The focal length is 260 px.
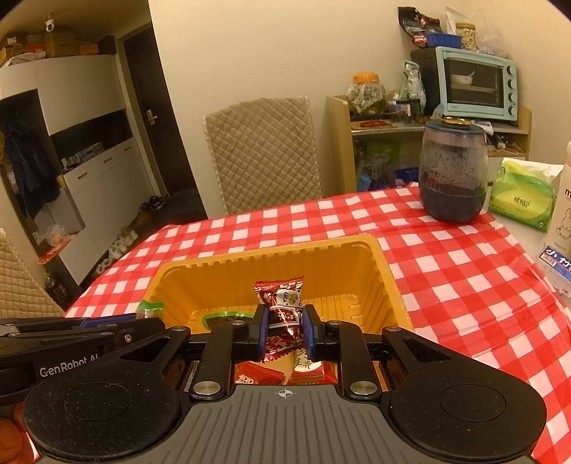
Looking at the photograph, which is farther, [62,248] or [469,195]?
[62,248]

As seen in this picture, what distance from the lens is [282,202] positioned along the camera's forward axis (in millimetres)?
1156

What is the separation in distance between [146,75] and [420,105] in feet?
9.681

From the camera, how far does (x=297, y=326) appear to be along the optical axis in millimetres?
132

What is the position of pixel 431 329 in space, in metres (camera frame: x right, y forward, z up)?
(0.159, 0.249, -0.090)

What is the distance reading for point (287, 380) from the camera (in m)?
0.238

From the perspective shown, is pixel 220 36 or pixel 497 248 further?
pixel 220 36

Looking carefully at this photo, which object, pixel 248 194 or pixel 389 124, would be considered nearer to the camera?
pixel 389 124

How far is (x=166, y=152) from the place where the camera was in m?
2.856

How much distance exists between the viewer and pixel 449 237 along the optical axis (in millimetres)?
366

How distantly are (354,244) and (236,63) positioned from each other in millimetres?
1173

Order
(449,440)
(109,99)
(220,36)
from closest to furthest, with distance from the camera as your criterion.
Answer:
1. (449,440)
2. (220,36)
3. (109,99)

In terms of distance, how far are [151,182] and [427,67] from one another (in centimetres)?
306.3

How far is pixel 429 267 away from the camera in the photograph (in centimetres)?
32.6

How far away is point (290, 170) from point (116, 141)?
245.3 centimetres

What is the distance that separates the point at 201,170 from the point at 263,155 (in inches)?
17.94

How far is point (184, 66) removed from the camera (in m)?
1.024

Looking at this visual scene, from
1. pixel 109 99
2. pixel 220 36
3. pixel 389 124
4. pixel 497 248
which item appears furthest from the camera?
pixel 109 99

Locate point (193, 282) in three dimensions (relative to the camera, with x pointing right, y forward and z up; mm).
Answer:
(-121, 336, -46)

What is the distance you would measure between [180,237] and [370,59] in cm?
116.9

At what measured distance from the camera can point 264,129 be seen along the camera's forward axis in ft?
3.305

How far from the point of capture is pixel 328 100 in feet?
3.503

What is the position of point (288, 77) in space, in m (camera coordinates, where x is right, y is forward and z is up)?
(0.017, 1.070, 0.791)
